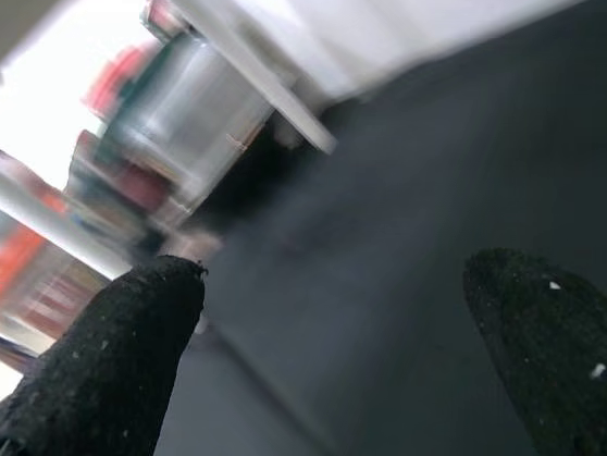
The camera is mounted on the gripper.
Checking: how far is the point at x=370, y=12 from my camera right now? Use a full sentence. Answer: The point at x=370, y=12 lies at roughly 645 millimetres from the camera.
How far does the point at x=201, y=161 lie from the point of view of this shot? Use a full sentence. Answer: The camera's distance to the point at x=201, y=161 comes out to 830 millimetres.
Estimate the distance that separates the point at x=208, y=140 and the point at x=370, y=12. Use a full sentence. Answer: Taking depth into account, the point at x=208, y=140 and the point at x=370, y=12 are 352 millimetres apart.
